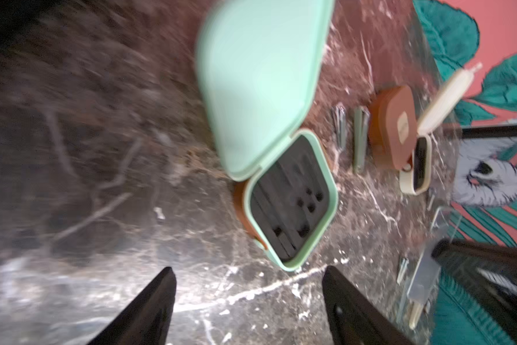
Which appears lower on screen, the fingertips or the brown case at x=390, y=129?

the fingertips

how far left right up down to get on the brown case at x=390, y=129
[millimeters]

right: 207, then up: 6

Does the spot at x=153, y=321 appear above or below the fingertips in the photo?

below

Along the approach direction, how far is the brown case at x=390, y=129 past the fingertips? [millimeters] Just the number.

210

